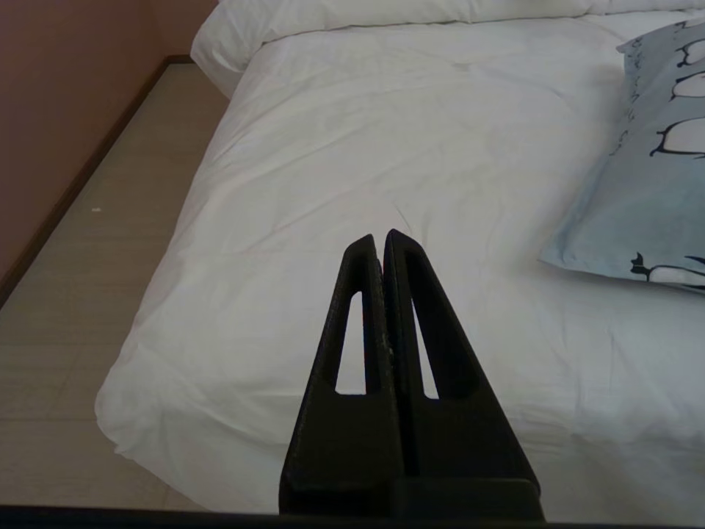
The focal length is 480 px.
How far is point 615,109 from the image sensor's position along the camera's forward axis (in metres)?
0.721

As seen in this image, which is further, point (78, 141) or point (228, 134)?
point (78, 141)

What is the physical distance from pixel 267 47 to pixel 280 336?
733mm

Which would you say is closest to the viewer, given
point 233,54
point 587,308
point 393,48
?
point 587,308

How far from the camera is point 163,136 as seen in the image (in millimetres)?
1773

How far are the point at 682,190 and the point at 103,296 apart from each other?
1.214 meters

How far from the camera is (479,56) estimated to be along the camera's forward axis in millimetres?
870

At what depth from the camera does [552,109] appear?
722 mm

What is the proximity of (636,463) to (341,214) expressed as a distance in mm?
364

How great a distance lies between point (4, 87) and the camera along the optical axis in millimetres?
1223

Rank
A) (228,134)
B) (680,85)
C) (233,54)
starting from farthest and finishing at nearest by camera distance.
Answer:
1. (233,54)
2. (228,134)
3. (680,85)

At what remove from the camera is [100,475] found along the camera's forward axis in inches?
34.06

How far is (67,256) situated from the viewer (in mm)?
1294

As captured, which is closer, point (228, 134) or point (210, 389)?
point (210, 389)

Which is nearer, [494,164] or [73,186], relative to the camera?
[494,164]

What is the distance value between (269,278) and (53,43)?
148.2 centimetres

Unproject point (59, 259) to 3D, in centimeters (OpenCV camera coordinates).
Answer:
(-81.9, -1.3, 128.4)

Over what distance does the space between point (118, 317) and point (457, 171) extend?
3.016 ft

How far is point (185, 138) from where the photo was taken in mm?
1758

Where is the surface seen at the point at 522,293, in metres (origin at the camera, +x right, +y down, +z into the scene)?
(0.158, 0.027, 0.447)

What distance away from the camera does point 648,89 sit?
568 mm

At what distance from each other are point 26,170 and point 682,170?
4.953 ft

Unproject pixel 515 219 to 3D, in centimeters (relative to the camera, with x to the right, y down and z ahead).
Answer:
(17.7, -4.9, 52.5)
